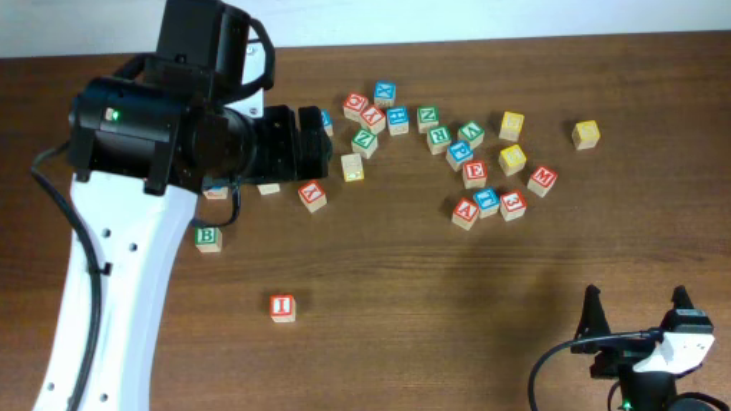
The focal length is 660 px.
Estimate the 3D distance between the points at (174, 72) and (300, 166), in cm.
15.4
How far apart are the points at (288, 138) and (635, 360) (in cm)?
42.8
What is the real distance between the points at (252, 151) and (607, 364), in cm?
43.5
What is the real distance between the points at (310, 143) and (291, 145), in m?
0.023
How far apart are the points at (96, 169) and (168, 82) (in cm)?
9.2
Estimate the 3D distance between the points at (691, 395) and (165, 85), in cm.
53.1
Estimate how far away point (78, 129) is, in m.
0.407
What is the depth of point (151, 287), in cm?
42.1
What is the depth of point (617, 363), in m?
0.699
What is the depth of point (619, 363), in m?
0.699
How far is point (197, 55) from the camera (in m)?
0.459
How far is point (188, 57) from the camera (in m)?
0.460
